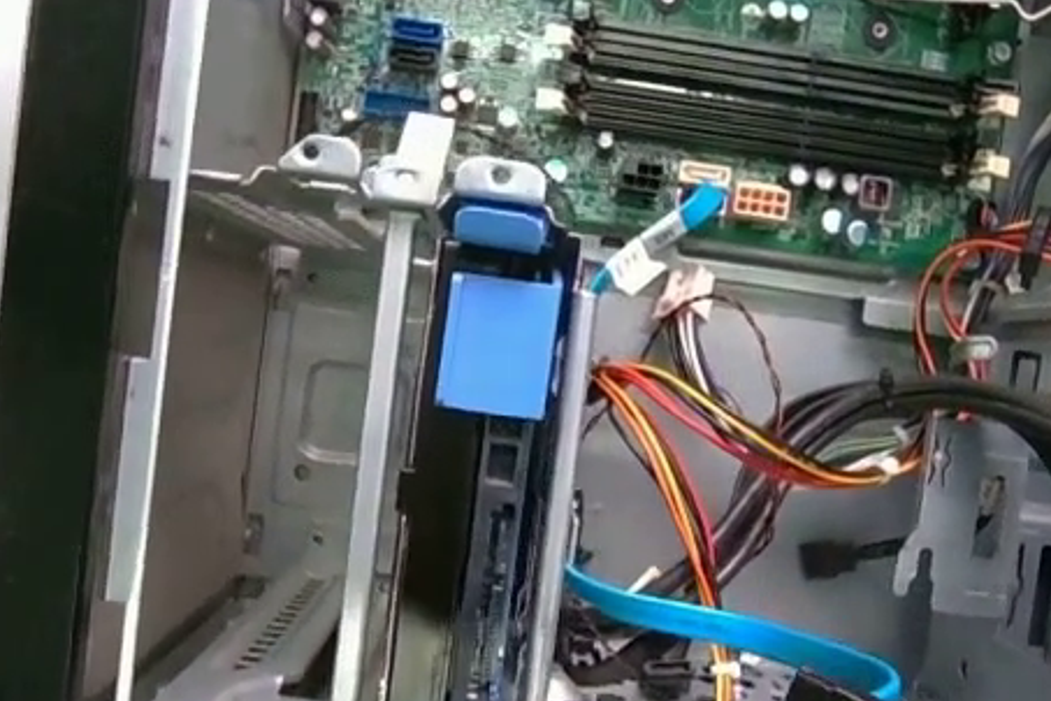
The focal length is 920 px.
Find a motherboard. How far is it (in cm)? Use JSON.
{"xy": [634, 5], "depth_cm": 31.2}
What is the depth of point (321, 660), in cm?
24.0
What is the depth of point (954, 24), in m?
0.318
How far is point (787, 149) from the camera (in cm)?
31.1
